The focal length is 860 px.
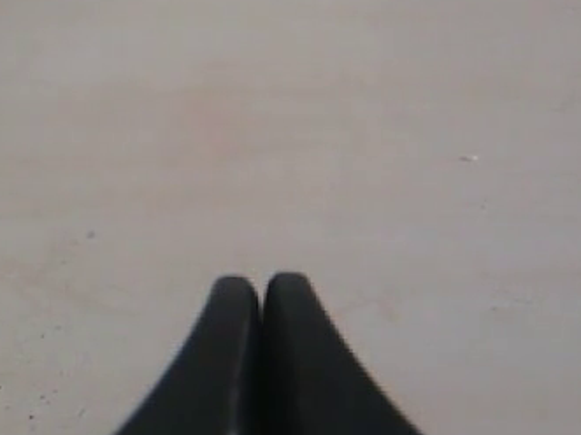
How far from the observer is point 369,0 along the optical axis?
551 millimetres

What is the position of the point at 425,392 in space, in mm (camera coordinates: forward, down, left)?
(331, 63, -49)

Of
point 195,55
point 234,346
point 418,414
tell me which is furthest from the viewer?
point 195,55

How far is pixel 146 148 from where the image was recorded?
449 millimetres

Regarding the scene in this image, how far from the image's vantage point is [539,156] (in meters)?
0.426

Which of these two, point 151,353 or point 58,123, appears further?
point 58,123

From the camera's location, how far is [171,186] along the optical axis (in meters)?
0.425

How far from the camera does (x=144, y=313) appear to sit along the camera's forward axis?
14.43 inches

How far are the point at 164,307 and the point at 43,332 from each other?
1.96 inches

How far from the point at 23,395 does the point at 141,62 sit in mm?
237

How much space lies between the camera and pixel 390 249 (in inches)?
15.14

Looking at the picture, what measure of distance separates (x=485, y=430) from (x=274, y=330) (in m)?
0.237

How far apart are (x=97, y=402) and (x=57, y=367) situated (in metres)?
0.026

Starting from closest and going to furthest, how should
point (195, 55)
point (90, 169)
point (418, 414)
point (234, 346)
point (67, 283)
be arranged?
point (234, 346)
point (418, 414)
point (67, 283)
point (90, 169)
point (195, 55)

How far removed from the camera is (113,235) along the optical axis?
401 millimetres

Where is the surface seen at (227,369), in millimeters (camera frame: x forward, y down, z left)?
(92, 16, 7)

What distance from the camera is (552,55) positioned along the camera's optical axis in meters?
0.491

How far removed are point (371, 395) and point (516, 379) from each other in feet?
0.849

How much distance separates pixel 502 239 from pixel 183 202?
148 millimetres

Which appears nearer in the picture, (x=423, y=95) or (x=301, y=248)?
(x=301, y=248)

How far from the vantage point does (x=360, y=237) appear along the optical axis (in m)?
0.391

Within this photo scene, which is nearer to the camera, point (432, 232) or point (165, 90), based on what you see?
point (432, 232)

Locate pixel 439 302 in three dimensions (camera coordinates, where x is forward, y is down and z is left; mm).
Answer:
(362, 34, -61)
